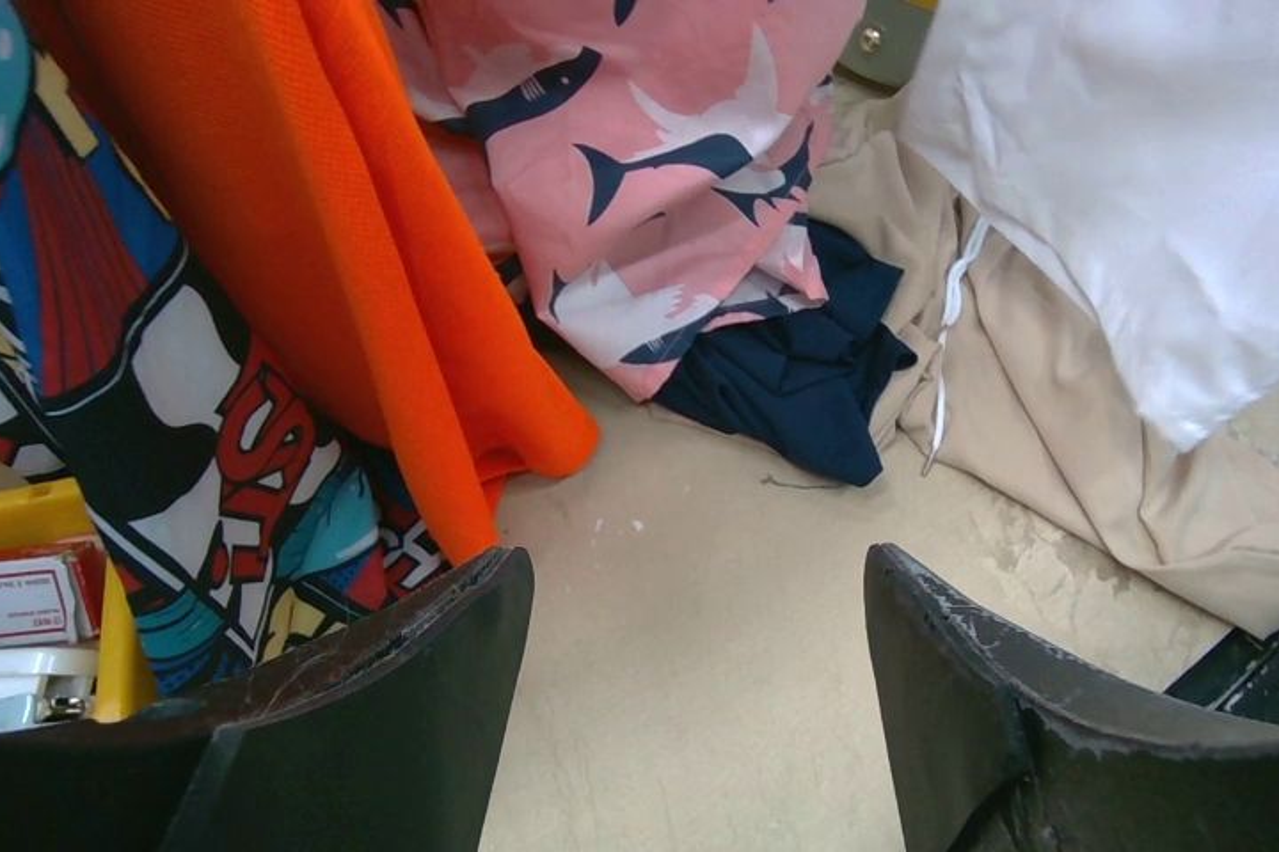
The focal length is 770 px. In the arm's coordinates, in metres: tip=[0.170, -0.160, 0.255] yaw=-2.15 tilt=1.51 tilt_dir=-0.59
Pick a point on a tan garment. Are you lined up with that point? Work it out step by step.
Tan garment: at (1260, 549)
Going straight down, the gripper lands at: (646, 832)
Gap right in the picture ≈ 0.349 m
Gap up in the picture ≈ 0.151 m
Picture right, in the arm's axes = (cos(yaw), sin(yaw)) = (cos(-2.15), sin(-2.15)) = (-0.547, -0.837)
Picture up, in the arm's axes = (-sin(yaw), cos(yaw)) = (0.837, -0.547)
Move = gap right * picture right + gap up * picture up = 0.349 * (-0.547, -0.837) + 0.151 * (0.837, -0.547) = (-0.065, -0.375) m
New position = tip + move = (0.170, -0.160) + (-0.065, -0.375) = (0.105, -0.535) m
Length of the move = sqrt((-0.065)^2 + (-0.375)^2) = 0.381 m
Lined up (within 0.02 m)? 0.381 >= 0.02, so no
